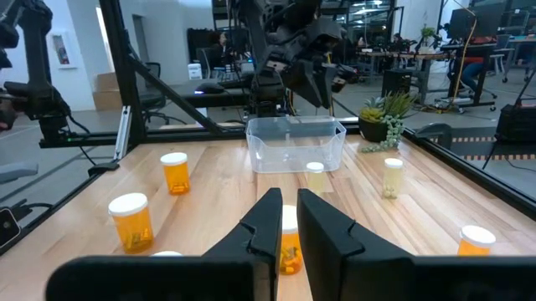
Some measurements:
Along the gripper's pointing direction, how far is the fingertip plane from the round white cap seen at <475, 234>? around 12.3 centimetres
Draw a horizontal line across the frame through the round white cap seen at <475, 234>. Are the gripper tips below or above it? above
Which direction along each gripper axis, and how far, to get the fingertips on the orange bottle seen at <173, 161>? 16.8 centimetres left / 12.1 centimetres down / 33.2 centimetres forward
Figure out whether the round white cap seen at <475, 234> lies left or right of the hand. right
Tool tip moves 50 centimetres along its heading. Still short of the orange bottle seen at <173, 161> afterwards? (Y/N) N
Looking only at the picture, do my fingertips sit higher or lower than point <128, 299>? higher
